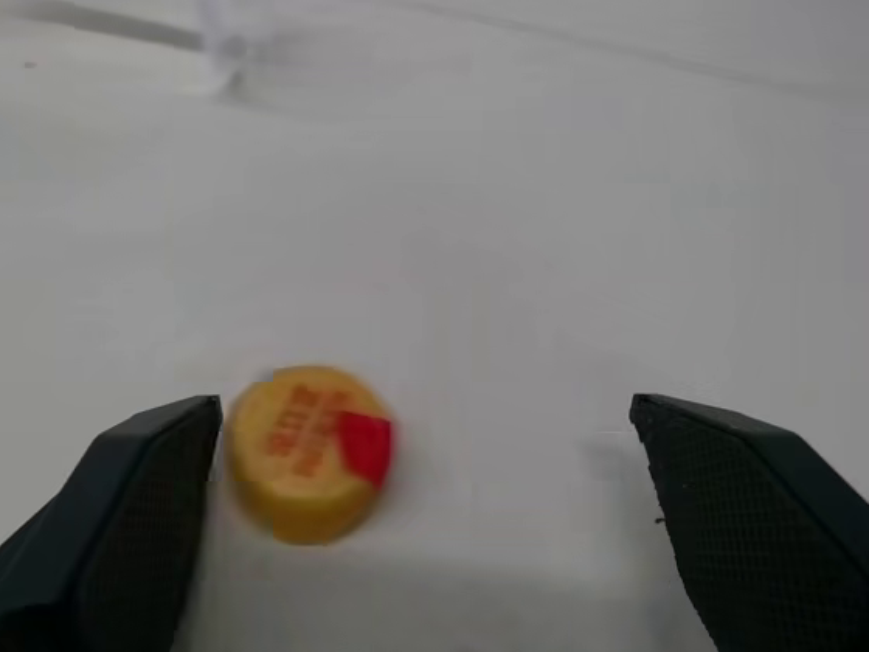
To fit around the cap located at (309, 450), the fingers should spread 1.1 inches.
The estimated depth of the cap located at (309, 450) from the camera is 3.7 inches.
